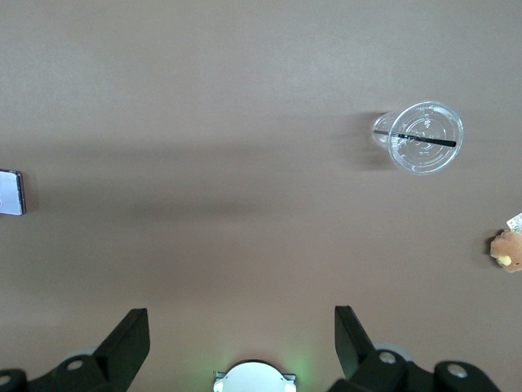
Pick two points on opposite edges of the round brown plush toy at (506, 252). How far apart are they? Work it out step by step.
Actual span ≈ 7.3 cm
Endpoints: (506, 231), (506, 269)
Apparent span = 269 − 231 = 38 px
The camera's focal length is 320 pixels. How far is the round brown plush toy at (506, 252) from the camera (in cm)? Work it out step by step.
Distance = focal length × actual span ÷ apparent span = 320 × 7.3 ÷ 38 = 61.5 cm
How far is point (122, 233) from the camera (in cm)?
63.0
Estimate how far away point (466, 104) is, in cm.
53.1
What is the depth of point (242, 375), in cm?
68.4
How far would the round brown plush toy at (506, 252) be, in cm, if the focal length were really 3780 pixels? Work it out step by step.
Distance = focal length × actual span ÷ apparent span = 3780 × 7.3 ÷ 38 = 726.2 cm
